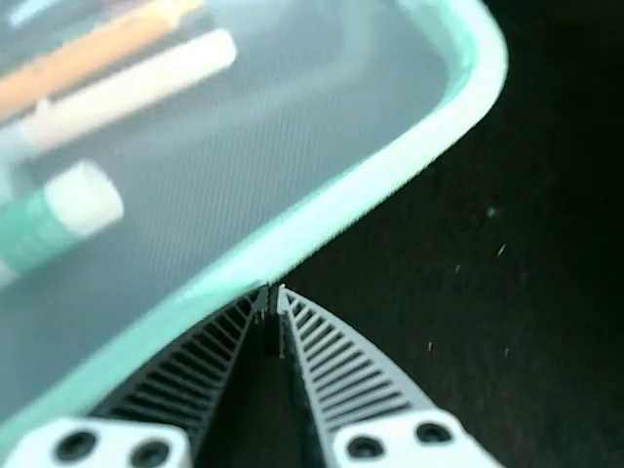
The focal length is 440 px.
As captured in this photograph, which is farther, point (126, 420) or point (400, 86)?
point (400, 86)

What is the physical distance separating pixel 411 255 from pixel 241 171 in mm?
64

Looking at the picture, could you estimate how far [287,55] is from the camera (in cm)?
15.4

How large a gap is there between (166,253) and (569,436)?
0.140m

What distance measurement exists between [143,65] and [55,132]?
0.038 meters

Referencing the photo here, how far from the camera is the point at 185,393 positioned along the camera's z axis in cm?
9.0

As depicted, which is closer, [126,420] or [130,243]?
[126,420]

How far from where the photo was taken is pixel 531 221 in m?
0.142

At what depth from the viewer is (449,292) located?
141 mm

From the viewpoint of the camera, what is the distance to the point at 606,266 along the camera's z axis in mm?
139

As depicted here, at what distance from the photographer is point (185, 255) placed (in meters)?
0.149

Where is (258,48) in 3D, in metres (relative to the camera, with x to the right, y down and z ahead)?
(-0.015, -0.062, 0.155)

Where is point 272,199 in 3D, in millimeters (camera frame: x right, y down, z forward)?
(-10, -9, 150)

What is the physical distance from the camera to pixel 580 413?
0.445 ft

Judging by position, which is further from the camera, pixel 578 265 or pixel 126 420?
pixel 578 265

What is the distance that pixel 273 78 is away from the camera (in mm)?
154

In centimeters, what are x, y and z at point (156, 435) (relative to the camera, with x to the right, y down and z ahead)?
(-2.3, 3.3, 7.1)

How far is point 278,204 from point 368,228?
31 millimetres

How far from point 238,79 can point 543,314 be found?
126 mm

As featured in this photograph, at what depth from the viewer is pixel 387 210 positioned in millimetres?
145

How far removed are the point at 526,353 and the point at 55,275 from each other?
0.154 meters
